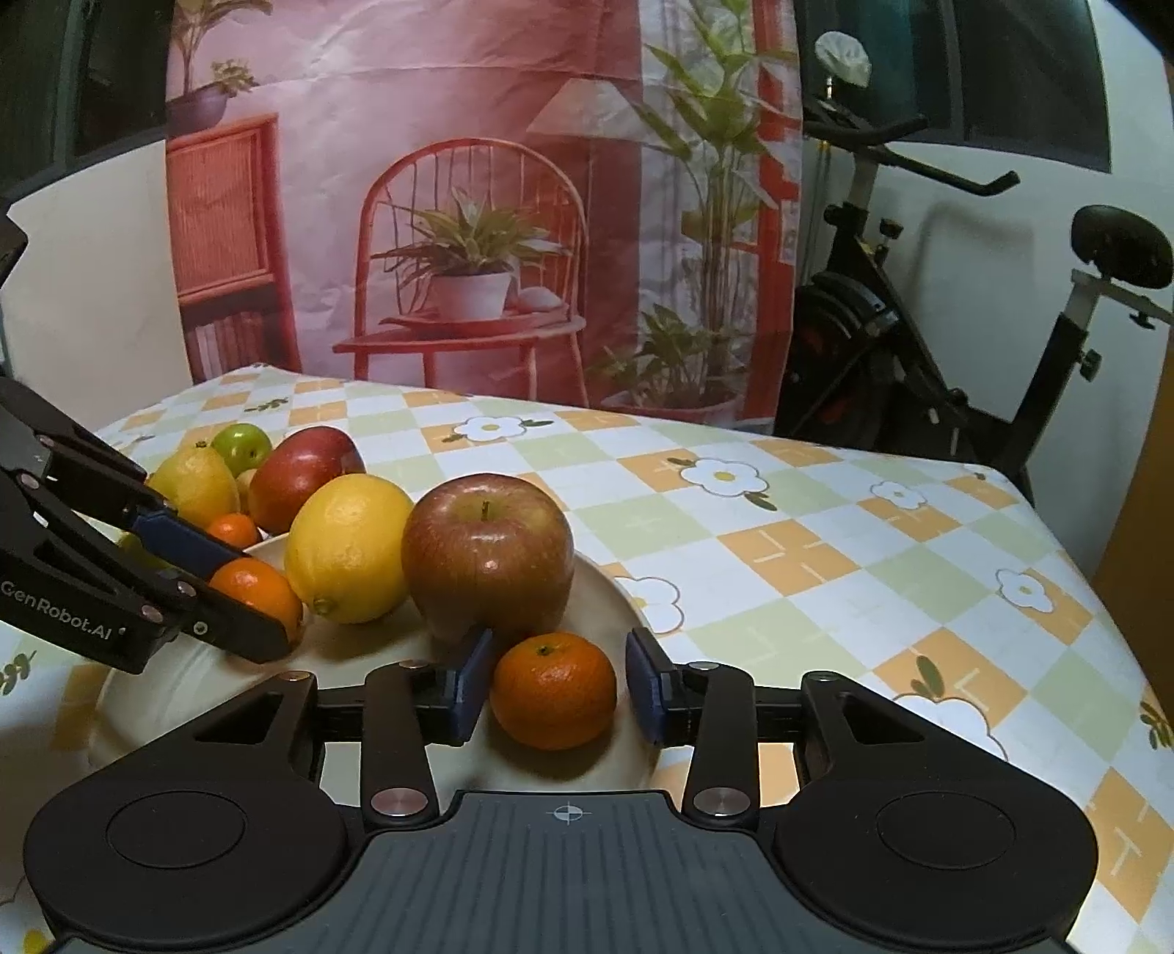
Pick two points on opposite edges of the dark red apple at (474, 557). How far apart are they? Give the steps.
True size ≈ 5.9 cm
Edge pixels: (401, 553), (573, 564)
Size in pixels = √((573 - 401)² + (564 - 553)²) = 172 px
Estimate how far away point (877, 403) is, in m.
1.03
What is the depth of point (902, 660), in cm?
18.7
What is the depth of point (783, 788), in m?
0.14
